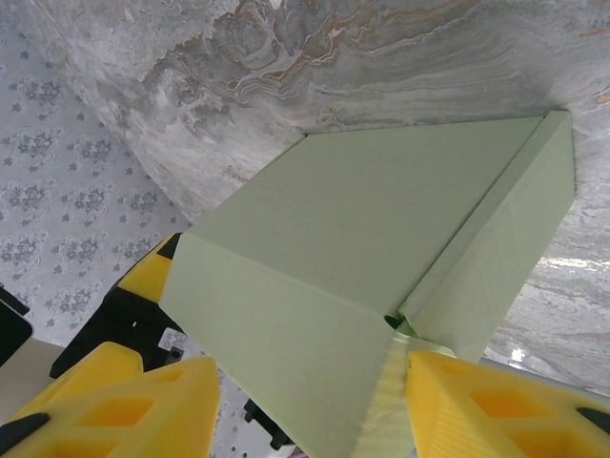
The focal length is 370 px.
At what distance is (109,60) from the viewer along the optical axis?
0.388 m

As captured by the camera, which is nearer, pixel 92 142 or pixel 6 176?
pixel 6 176

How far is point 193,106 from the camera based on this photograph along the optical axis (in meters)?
0.331

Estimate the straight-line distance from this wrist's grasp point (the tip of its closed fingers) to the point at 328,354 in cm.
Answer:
1.6

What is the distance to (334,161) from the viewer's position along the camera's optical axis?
0.190 meters

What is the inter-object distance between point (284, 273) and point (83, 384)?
0.078 meters

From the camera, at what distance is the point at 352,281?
0.111m

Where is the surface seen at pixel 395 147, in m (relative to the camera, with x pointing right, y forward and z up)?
(0.041, 0.173, 0.038)

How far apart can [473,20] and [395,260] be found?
0.295 feet

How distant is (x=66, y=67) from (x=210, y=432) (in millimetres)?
594

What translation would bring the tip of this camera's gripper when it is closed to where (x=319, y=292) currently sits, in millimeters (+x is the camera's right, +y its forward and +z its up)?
(3, 21, 16)

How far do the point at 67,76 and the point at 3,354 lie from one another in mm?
505

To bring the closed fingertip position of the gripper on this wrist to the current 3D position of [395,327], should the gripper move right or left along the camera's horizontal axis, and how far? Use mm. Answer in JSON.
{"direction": "right", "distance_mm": 21}

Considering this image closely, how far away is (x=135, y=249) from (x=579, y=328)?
657 millimetres

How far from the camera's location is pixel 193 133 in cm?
37.2

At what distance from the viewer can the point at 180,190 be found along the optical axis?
1.834 feet

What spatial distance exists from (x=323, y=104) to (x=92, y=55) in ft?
1.121

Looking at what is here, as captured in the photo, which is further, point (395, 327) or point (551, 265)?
point (551, 265)

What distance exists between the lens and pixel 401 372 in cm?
9.6

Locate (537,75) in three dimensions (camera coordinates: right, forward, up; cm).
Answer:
(8.0, 12.8, 5.3)

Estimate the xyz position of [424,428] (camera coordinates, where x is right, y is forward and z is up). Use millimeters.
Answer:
(25, 80, -43)

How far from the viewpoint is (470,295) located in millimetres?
112

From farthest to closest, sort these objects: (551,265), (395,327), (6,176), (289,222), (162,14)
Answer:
(6,176) → (162,14) → (551,265) → (289,222) → (395,327)

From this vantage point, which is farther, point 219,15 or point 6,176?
point 6,176

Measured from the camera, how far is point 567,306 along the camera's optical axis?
0.634ft

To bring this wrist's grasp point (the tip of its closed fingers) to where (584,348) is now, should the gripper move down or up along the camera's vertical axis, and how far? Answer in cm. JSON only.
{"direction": "down", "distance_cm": 3.2}

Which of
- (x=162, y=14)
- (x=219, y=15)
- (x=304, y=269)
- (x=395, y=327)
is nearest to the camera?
(x=395, y=327)
